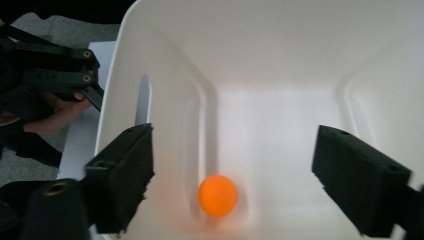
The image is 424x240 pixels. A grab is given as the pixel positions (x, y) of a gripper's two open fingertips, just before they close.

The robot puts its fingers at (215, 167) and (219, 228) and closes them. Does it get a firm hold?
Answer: Yes

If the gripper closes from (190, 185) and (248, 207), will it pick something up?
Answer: No

